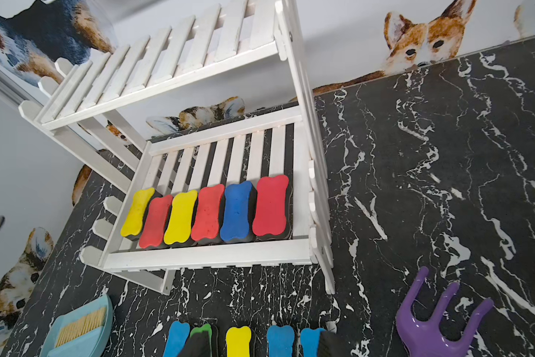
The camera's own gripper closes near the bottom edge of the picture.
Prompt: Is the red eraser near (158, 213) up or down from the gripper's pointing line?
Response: Down.

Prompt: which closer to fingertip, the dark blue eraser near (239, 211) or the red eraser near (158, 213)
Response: The dark blue eraser.

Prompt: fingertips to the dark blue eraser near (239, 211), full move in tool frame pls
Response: Left by 0.030 m, down by 0.046 m and forward by 0.184 m.

